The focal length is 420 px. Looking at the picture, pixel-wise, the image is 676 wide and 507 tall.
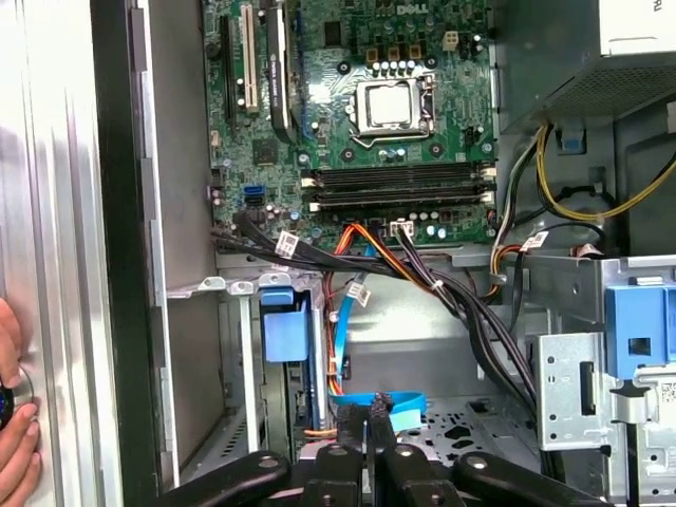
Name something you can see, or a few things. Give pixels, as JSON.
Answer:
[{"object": "flat blue cable", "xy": [393, 405]}]

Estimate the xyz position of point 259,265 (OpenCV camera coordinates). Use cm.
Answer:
(-7.0, 0.7, 37.2)

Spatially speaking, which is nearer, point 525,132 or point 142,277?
point 142,277

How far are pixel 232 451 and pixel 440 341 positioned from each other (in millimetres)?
199

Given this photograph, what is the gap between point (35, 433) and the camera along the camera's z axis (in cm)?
38.4

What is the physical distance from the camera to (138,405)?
209mm

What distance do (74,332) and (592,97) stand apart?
0.470 meters

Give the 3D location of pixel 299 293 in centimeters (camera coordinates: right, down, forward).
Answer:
(-2.2, 2.0, 24.0)

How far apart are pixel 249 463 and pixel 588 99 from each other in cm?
30.7

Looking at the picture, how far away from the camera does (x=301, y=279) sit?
0.852ft

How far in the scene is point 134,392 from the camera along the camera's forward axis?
0.685ft

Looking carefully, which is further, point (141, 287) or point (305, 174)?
point (305, 174)

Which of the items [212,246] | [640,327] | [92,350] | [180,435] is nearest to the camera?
[640,327]

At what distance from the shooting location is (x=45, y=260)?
388 millimetres

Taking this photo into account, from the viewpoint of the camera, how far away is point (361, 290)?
1.063ft

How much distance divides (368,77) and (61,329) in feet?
1.193

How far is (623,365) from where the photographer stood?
0.204 m

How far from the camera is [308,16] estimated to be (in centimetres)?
35.6
